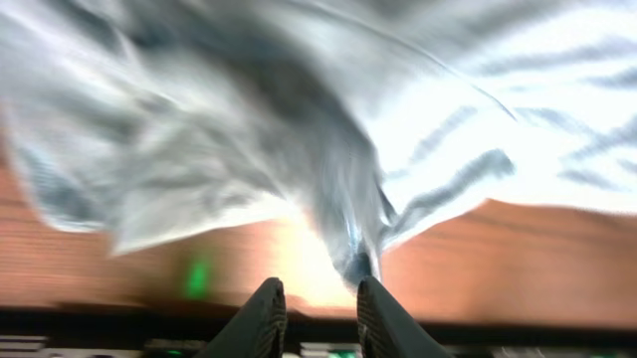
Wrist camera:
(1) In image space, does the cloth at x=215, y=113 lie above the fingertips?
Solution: Yes
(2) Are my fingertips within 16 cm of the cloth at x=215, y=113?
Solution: Yes
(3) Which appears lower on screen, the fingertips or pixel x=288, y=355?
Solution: Pixel x=288, y=355
